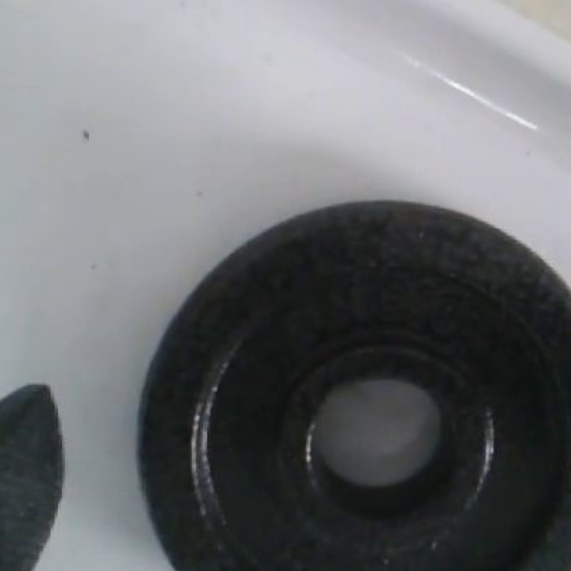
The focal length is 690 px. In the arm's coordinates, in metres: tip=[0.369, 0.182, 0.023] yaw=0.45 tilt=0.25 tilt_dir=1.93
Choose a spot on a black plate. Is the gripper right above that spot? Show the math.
Black plate: pixel (379, 416)
Spot straight below the gripper: (357, 388)
Offset right in the image ≈ 0.005 m
Offset up in the image ≈ -0.006 m
Image right, in the arm's axes = (cos(yaw), sin(yaw)) = (cos(0.45), sin(0.45)) = (0.900, 0.435)
Image up, in the arm's axes = (-sin(yaw), cos(yaw)) = (-0.435, 0.900)
Move = offset right * image right + offset up * image up = 0.005 * (0.900, 0.435) + (-0.006) * (-0.435, 0.900) = (0.007, -0.003) m
New position = tip + move = (0.369, 0.182) + (0.007, -0.003) = (0.376, 0.179) m
Distance to move = sqrt(0.007^2 + (-0.003)^2) = 0.008 m
Lined up (within 0.02 m)? 0.008 < 0.02, so yes
